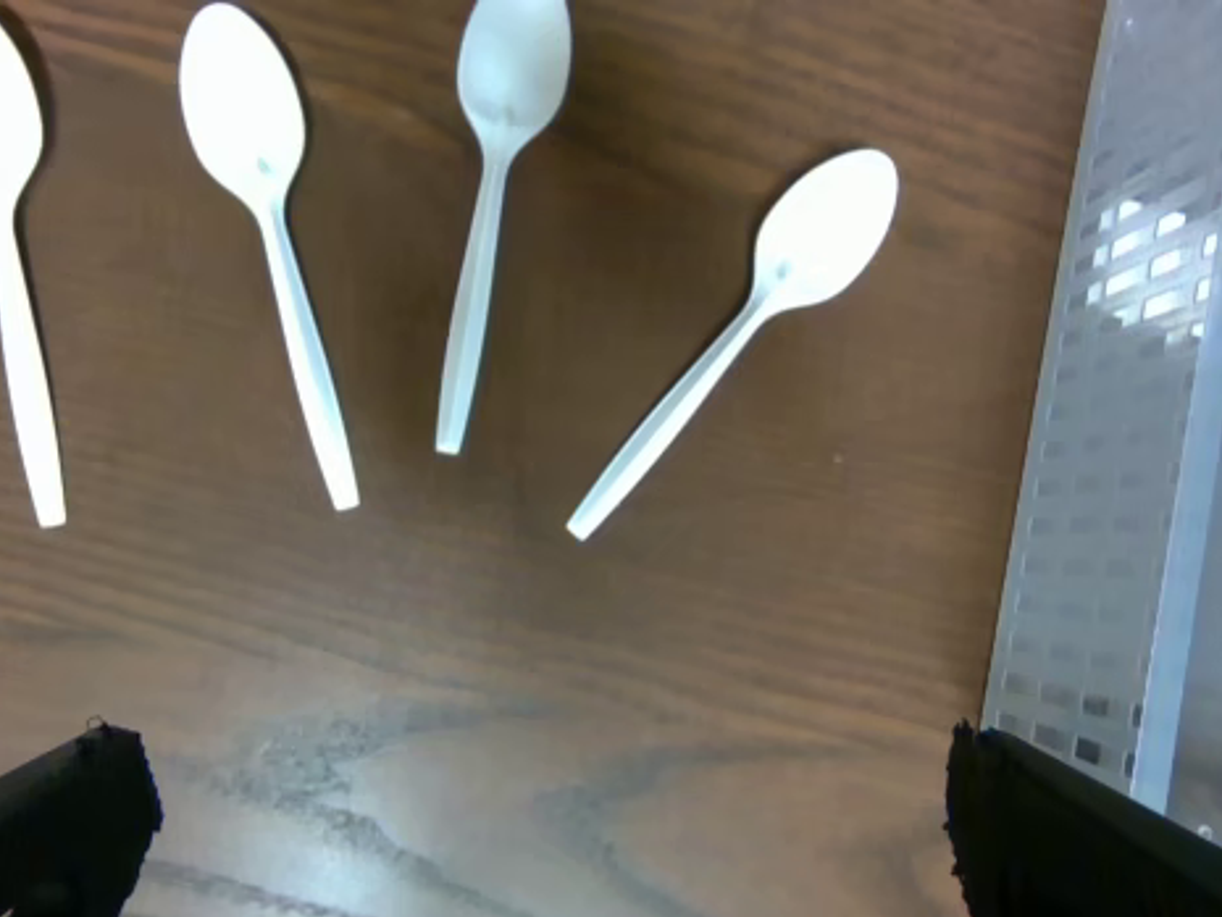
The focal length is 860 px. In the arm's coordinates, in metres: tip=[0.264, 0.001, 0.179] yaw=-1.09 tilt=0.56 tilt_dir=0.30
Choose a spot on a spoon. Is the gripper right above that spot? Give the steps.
Spoon: at (829, 219)
Going straight down, the gripper lands at: (471, 631)
Offset right in the image ≈ 0.121 m
Offset up in the image ≈ 0.143 m
Image right, in the arm's axes = (cos(yaw), sin(yaw)) = (cos(-1.09), sin(-1.09)) = (0.462, -0.887)
Image up, in the arm's axes = (-sin(yaw), cos(yaw)) = (0.887, 0.462)
Move = offset right * image right + offset up * image up = 0.121 * (0.462, -0.887) + 0.143 * (0.887, 0.462) = (0.183, -0.041) m
Goal = tip + move = (0.264, 0.001) + (0.183, -0.041) = (0.447, -0.040) m
Distance to move = sqrt(0.183^2 + (-0.041)^2) = 0.188 m
Lined up (within 0.02 m)? 0.188 >= 0.02, so no
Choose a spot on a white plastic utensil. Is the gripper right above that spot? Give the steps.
White plastic utensil: at (513, 61)
Going straight down, the gripper lands at: (471, 631)
Offset right in the image ≈ 0.010 m
Offset up in the image ≈ 0.193 m
Image right, in the arm's axes = (cos(yaw), sin(yaw)) = (cos(-1.09), sin(-1.09)) = (0.462, -0.887)
Image up, in the arm's axes = (-sin(yaw), cos(yaw)) = (0.887, 0.462)
Move = offset right * image right + offset up * image up = 0.010 * (0.462, -0.887) + 0.193 * (0.887, 0.462) = (0.176, 0.080) m
Goal = tip + move = (0.264, 0.001) + (0.176, 0.080) = (0.440, 0.081) m
Distance to move = sqrt(0.176^2 + 0.080^2) = 0.193 m
Lined up (within 0.02 m)? 0.193 >= 0.02, so no
